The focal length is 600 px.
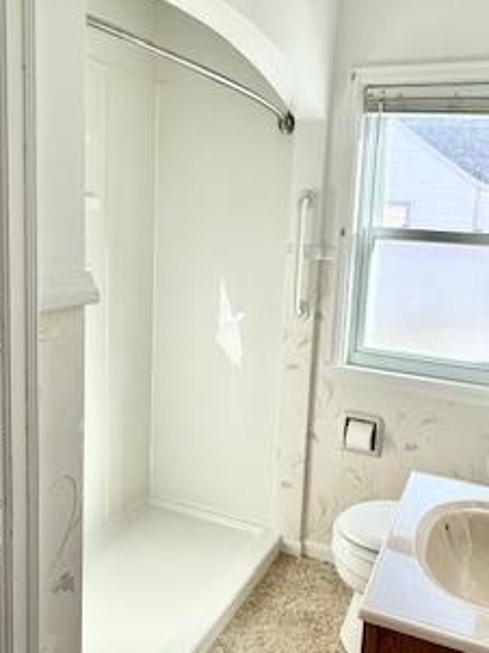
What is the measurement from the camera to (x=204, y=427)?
3.03 meters

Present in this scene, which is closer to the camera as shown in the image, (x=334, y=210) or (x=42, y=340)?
(x=42, y=340)

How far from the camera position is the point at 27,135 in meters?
0.91

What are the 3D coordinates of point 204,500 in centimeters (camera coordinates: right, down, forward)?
(-19, 88, 309)

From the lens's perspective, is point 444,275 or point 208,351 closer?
point 444,275

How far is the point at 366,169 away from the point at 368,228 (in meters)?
0.25

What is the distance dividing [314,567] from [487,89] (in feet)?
7.08

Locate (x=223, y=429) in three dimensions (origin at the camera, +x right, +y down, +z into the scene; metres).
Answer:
(-0.09, 0.50, 2.98)

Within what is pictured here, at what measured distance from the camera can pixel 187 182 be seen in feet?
9.29

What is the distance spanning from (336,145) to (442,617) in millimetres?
1870

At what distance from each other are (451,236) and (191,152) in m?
1.25

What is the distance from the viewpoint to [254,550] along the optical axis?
274 centimetres

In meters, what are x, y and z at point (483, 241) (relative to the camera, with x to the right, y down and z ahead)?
(0.97, -0.35, 2.34)

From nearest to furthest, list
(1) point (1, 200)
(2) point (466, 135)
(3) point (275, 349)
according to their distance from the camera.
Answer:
1. (1) point (1, 200)
2. (2) point (466, 135)
3. (3) point (275, 349)

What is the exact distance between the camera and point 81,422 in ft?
3.71

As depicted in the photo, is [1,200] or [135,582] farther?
[135,582]

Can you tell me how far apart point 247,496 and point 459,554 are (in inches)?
59.0

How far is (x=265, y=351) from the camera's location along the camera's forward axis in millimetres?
2818

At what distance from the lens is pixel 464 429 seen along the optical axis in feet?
7.86

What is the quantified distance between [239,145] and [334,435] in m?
1.37

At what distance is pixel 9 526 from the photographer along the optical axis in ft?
3.24

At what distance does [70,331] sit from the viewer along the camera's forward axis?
108 centimetres

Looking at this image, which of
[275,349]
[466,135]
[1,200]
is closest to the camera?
[1,200]
